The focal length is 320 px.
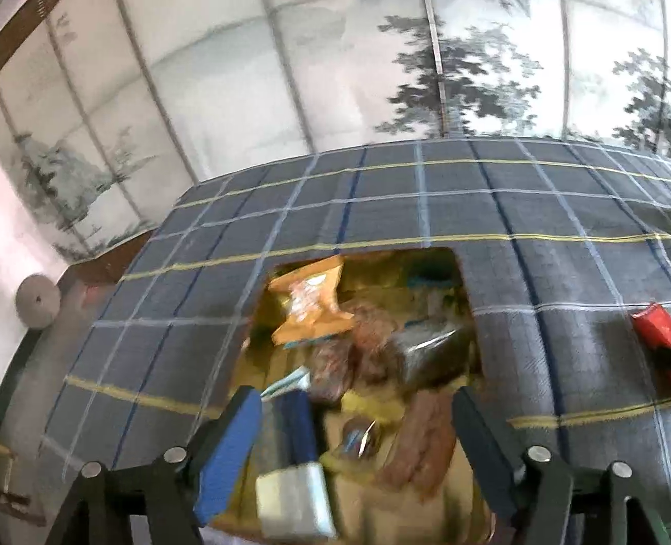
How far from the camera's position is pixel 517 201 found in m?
0.368

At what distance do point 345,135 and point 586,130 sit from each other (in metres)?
0.943

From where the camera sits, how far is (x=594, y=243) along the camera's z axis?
0.283m

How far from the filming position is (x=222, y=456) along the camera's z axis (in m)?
0.072

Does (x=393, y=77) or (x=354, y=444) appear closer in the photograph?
(x=354, y=444)

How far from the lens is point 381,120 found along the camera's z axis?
0.991m

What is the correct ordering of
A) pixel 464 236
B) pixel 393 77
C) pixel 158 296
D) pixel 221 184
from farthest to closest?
pixel 393 77, pixel 221 184, pixel 158 296, pixel 464 236

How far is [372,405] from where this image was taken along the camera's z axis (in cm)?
20.8

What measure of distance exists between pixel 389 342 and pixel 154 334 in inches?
12.20

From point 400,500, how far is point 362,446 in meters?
0.047

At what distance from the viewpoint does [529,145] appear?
0.495m

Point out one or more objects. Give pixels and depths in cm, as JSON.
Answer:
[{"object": "gold tin", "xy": [358, 534], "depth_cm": 15.4}]

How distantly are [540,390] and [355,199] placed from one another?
13.88 inches

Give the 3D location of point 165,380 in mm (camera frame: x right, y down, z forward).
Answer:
(-187, 112, 295)

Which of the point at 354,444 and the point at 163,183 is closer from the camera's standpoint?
the point at 354,444

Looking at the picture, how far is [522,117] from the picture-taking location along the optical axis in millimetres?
878

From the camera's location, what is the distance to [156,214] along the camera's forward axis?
136.8 cm

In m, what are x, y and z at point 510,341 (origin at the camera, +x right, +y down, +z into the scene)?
(0.146, 0.055, 0.230)
